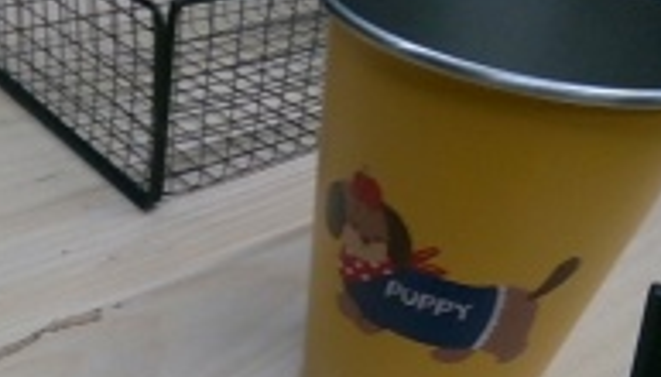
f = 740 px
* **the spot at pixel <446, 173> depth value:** 14.2 centimetres.
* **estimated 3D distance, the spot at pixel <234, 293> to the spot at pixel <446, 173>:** 11.7 centimetres.
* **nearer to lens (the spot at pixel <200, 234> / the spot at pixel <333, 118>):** The spot at pixel <333, 118>.
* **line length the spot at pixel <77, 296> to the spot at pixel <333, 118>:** 11.5 centimetres.
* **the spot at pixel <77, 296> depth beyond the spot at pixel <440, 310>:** 6.7 centimetres.
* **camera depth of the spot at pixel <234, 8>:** 48.2 centimetres.
